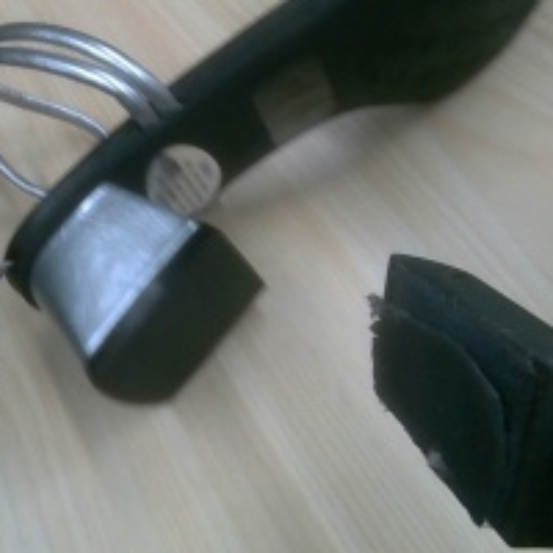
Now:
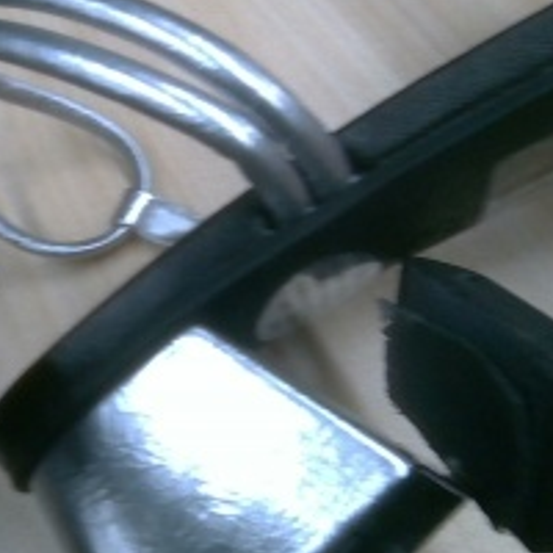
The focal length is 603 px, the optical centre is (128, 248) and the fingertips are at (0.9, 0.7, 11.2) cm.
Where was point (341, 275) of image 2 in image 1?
[187, 159]
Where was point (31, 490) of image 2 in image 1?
[40, 307]
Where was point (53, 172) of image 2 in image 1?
[58, 157]
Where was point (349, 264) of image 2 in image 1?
[187, 151]
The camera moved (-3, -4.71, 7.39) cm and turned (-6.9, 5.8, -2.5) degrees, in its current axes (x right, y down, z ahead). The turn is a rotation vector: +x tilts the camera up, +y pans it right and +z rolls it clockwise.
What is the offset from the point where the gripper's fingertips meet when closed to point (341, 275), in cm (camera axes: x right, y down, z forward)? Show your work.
In image 1: (187, 159)
Lens distortion: small
With the camera's turn undone = (187, 159) rotated by (6.9, -5.8, 2.5) degrees = (132, 85)
Parallax in x = 132 - 341 = -209 px
Pixels from centre = 132 - 128 = 4 px
Depth = (focal length · move right - pixels from centre · move ahead) / parallax = (603 · (-3) - 4 · 7.39) / (-209) = (-1809 - 29.56) / (-209) = -1838.56 / (-209) = 8.8 cm
Right of the camera = (x - centre x) · depth / focal length = (341 - 128) · 8.8 / 603 = 3.1 cm
Down from the camera = (y - centre y) · depth / focal length = (275 - 248) · 8.8 / 603 = 0.4 cm
Offset = (right, down, depth) - fingertips = (3.1, 0.4, 8.8) - (0.9, 0.7, 11.2) = (2.2, -0.3, -2.4) cm
Between the fingers? maybe
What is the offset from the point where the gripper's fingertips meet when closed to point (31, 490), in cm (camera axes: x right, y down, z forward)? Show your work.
In image 1: (40, 307)
Lens distortion: small
With the camera's turn undone = (40, 307) rotated by (6.9, -5.8, 2.5) degrees = (-24, 229)
Parallax in y = 229 - 490 = -261 px
Pixels from centre = 229 - 248 = -19 px
Depth = (focal length · move down - pixels from centre · move ahead) / parallax = (603 · (-4.71) - (-19) · 7.39) / (-261) = (-2840.13 - (-140.41)) / (-261) = -2699.72 / (-261) = 10.3 cm
Right of the camera = (x - centre x) · depth / focal length = (31 - 128) · 10.3 / 603 = -1.7 cm
Down from the camera = (y - centre y) · depth / focal length = (490 - 248) · 10.3 / 603 = 4.1 cm
Offset = (right, down, depth) - fingertips = (-1.7, 4.1, 10.3) - (0.9, 0.7, 11.2) = (-2.6, 3.4, -0.9) cm
Between the fingers? no
